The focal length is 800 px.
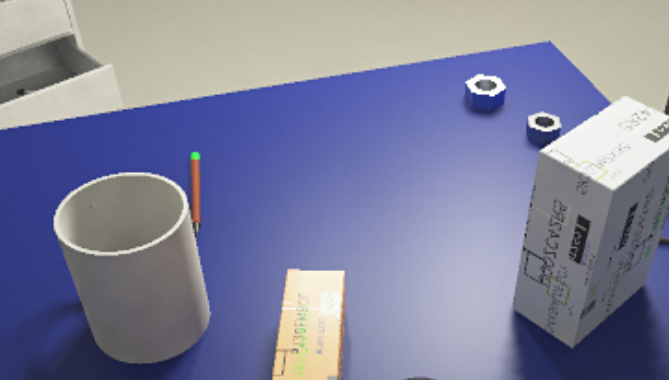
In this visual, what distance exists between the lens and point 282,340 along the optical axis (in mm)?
570

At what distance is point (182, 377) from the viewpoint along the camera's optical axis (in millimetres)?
601

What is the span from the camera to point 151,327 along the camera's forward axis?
0.591 m

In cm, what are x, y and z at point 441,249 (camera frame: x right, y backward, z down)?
(9.6, -70.4, 5.3)

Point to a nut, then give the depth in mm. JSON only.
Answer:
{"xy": [543, 128], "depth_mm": 817}

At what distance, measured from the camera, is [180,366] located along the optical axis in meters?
0.610

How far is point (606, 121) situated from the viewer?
574 mm

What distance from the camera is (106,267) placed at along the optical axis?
0.552m

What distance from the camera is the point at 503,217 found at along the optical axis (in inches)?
28.95

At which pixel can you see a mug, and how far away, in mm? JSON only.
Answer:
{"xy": [145, 282], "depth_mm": 565}

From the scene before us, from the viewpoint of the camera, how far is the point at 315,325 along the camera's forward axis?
0.580 meters

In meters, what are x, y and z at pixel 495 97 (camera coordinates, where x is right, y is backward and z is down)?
(0.175, -0.868, -0.098)
